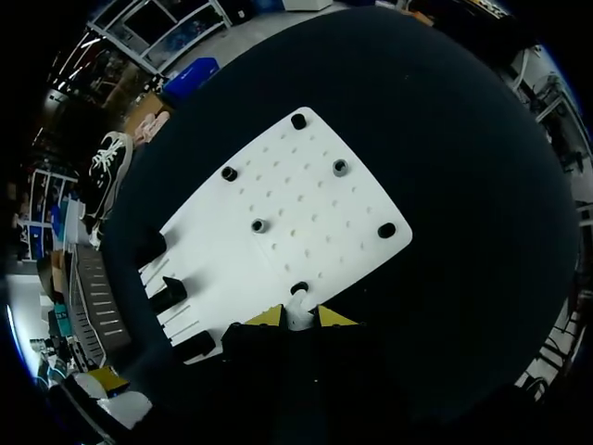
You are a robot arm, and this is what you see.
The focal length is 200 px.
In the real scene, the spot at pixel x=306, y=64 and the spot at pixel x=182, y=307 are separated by 32.8 centimetres, point to point.
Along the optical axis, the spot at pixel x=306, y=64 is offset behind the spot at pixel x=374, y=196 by 3.2 centimetres.
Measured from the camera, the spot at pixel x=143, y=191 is 22.3 centimetres away.
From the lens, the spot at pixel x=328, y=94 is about 16.8 centimetres away.
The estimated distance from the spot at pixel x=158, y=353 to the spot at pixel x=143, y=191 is 25.5 centimetres.
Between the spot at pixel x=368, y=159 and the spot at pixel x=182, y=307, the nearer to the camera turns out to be the spot at pixel x=368, y=159.
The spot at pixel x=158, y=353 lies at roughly 20.2 centimetres from the camera.
